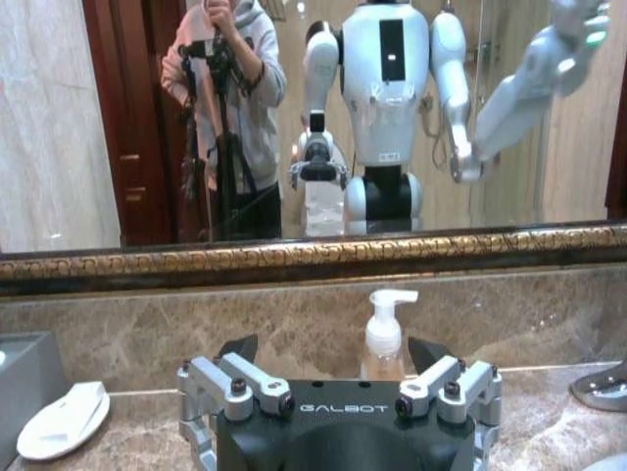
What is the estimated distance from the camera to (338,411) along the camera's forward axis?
116mm

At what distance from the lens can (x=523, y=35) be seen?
6.477 feet

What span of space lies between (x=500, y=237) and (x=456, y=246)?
5.7 centimetres

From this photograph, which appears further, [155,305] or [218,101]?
[218,101]

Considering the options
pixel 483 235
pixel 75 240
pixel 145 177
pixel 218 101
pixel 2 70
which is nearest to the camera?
pixel 483 235

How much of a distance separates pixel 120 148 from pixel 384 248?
1.39 metres

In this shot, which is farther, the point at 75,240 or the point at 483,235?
the point at 75,240

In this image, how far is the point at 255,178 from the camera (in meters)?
1.32

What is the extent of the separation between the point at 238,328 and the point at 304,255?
12.2 centimetres

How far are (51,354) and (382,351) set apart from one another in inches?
17.52

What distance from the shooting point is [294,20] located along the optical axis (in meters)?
2.34

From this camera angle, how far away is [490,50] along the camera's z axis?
2.32 metres

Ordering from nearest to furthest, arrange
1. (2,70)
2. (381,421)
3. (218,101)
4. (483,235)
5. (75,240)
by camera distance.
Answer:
1. (381,421)
2. (483,235)
3. (2,70)
4. (75,240)
5. (218,101)

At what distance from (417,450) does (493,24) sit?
279.6 cm

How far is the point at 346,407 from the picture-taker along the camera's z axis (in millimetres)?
118

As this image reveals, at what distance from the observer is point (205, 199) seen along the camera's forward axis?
1351 millimetres

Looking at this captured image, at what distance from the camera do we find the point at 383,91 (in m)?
0.87

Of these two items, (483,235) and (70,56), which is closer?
(483,235)

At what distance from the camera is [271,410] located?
0.11m

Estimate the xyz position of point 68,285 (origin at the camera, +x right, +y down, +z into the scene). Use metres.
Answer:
(-0.335, 0.048, 0.422)

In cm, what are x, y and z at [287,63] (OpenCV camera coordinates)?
(-21.9, -95.2, 229.8)

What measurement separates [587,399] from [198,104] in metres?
1.30

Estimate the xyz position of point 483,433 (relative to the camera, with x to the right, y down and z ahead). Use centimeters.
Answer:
(6.9, 6.1, 13.0)
